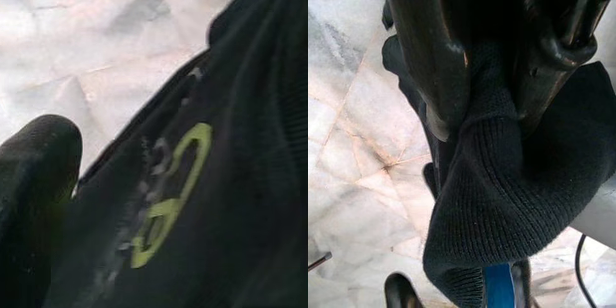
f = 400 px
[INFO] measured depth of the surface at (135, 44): 90.4 centimeters
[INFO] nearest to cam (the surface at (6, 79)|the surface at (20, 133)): The surface at (20, 133)
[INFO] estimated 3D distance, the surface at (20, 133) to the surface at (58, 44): 83.2 centimeters
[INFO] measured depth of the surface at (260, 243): 9.3 centimeters
